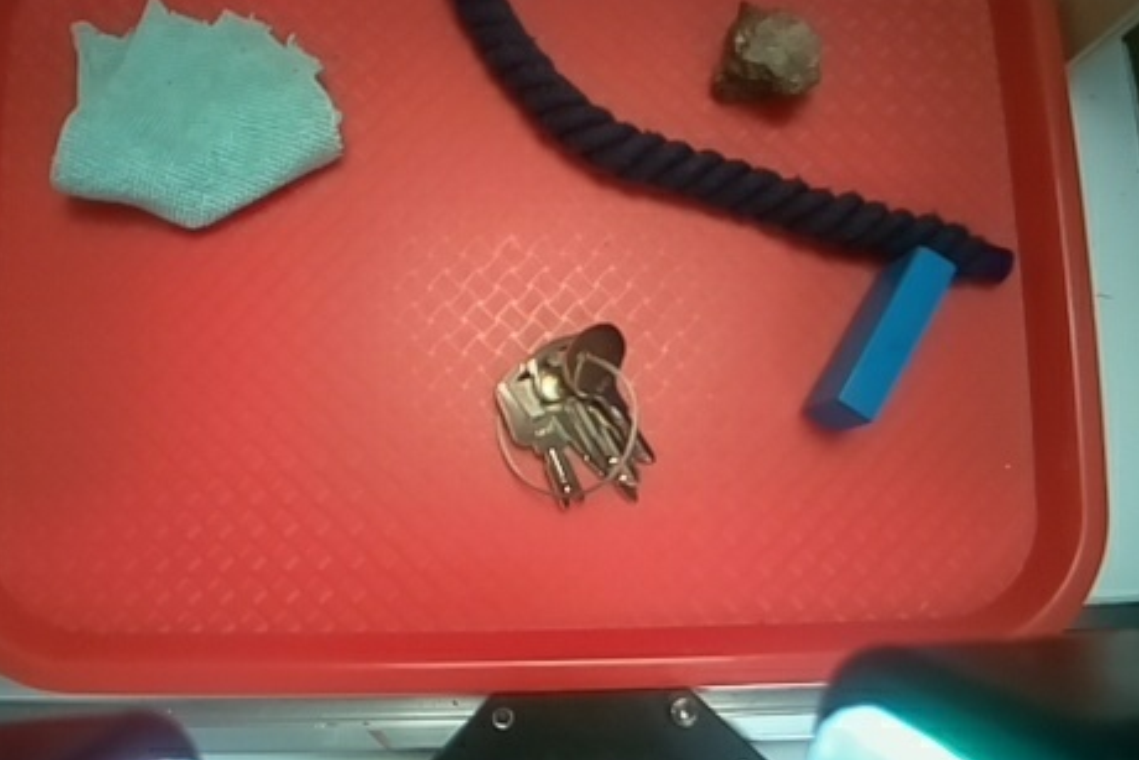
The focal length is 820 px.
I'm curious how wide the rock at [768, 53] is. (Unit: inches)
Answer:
1.3 inches
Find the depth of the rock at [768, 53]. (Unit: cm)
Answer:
26.8 centimeters
